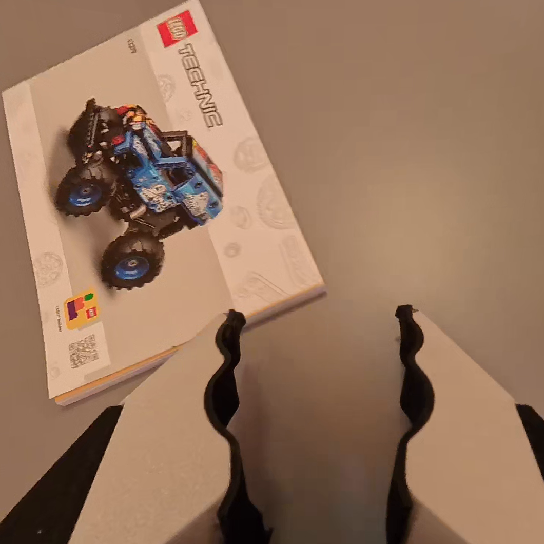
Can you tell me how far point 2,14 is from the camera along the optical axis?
0.323m

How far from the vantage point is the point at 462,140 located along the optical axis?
7.36 inches

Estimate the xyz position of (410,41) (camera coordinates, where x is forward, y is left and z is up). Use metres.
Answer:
(0.219, -0.069, 0.108)

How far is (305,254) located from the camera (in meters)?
0.182

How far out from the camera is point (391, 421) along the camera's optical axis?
0.142 meters

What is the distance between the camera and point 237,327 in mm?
130

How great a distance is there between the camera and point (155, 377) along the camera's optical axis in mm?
99

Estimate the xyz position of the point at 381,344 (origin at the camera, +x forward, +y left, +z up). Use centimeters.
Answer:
(15.6, -4.4, -2.9)

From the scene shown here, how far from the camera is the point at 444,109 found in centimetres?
19.7

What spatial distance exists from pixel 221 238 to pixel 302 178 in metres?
0.046

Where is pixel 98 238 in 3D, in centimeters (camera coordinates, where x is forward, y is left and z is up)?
(21.9, 8.1, 1.3)

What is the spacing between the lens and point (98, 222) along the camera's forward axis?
22.3 cm

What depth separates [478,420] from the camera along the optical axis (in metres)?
0.078
